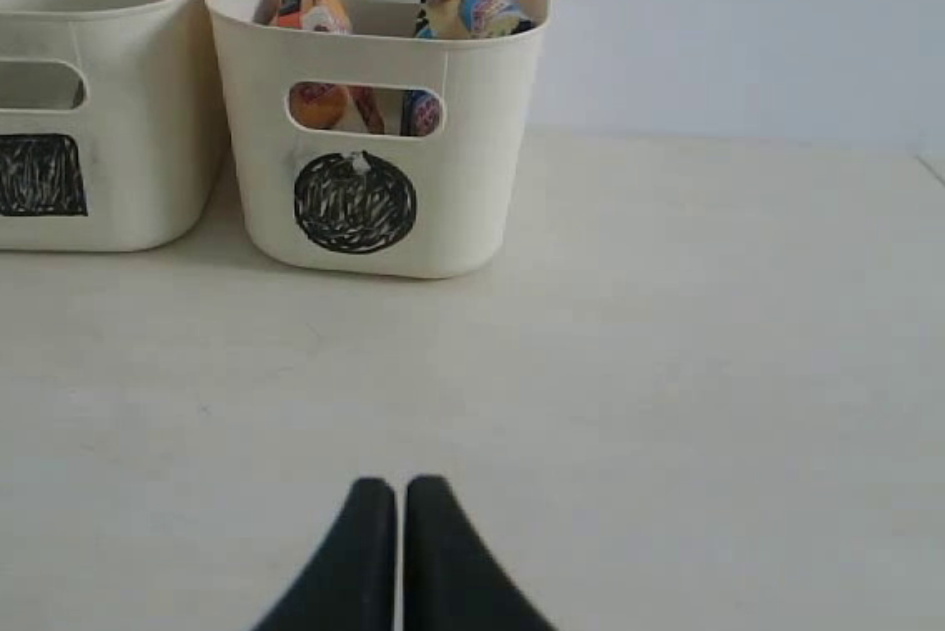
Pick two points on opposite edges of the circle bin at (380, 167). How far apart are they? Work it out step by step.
Actual size: about 15.5 cm
Edges: (230, 114), (524, 114)
Size in pixels = 524 - 230 = 294 px
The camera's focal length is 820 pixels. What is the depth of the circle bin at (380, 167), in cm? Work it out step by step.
Depth = focal length * actual size / size in pixels = 820 * 15.5 / 294 = 43.2 cm
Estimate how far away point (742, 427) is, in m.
0.387
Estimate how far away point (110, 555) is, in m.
0.318
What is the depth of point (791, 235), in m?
0.534
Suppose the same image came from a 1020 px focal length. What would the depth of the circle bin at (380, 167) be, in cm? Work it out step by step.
Depth = focal length * actual size / size in pixels = 1020 * 15.5 / 294 = 53.8 cm
